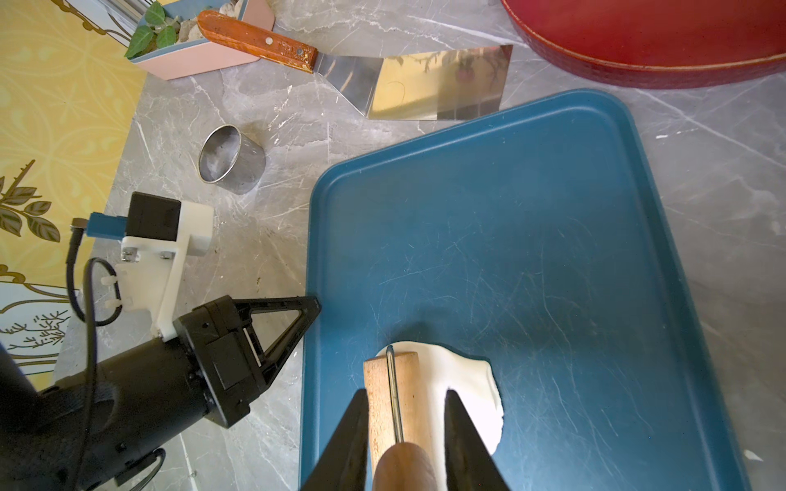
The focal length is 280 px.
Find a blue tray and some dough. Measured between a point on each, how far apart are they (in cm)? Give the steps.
Blue tray: pixel (553, 234), depth ~ 19.1 cm
Dough: pixel (467, 383), depth ~ 18.9 cm
Offset in the image plane ~ 11.2 cm
Depth offset = 19.1 - 18.9 = 0.2 cm
Distance = sqrt(offset in the image plane**2 + depth offset**2) = sqrt(11.2**2 + 0.2**2) = 11.2 cm
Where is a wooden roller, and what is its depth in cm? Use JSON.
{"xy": [383, 383], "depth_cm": 17.5}
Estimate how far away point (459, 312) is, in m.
0.202
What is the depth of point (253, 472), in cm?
23.9
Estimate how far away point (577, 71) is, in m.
0.211
